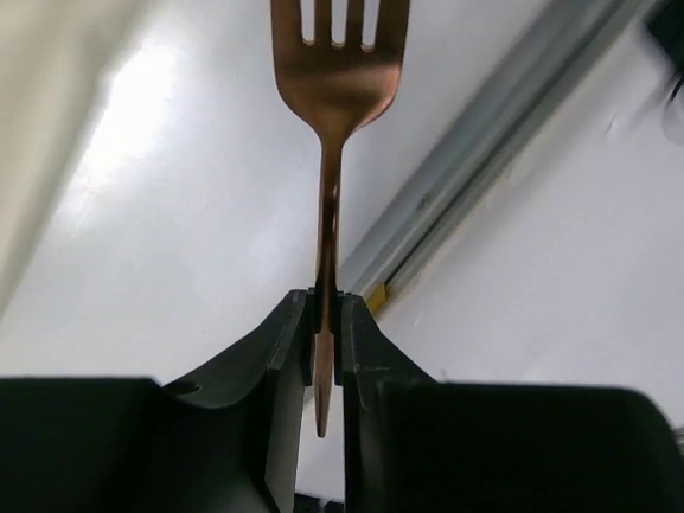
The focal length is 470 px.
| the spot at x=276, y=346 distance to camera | 9.9 centimeters |
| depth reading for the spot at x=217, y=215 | 27.2 centimeters |
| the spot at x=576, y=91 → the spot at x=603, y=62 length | 2.1 centimeters |
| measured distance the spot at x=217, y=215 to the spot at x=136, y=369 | 12.6 centimeters |
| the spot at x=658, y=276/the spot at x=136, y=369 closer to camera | The spot at x=136, y=369 |
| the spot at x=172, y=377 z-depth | 32.2 centimeters |
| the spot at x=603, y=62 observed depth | 27.1 centimeters |
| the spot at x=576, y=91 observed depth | 27.7 centimeters |
